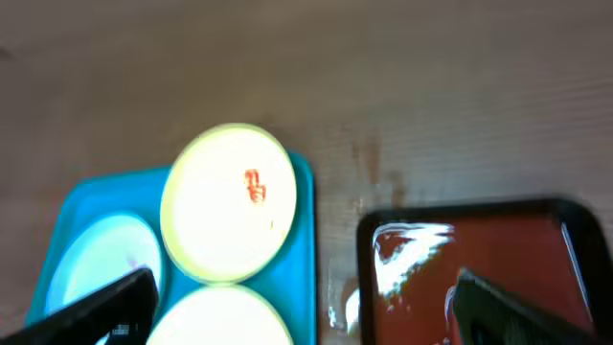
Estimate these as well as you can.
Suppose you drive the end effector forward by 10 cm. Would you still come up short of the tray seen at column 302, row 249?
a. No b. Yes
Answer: b. Yes
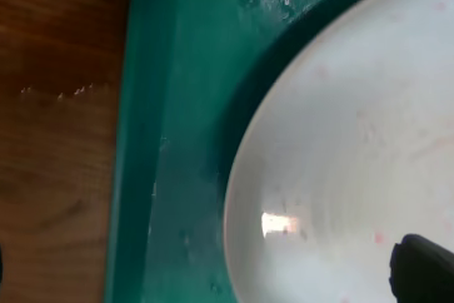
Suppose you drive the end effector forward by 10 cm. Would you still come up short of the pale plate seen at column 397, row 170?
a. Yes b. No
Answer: b. No
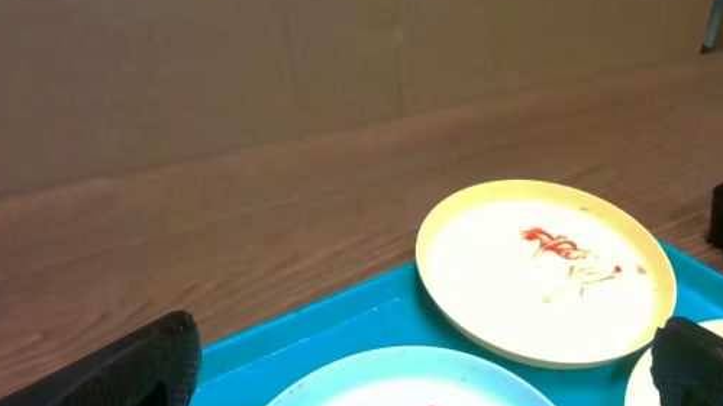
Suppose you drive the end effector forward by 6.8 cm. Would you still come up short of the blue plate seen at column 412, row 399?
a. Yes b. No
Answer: a. Yes
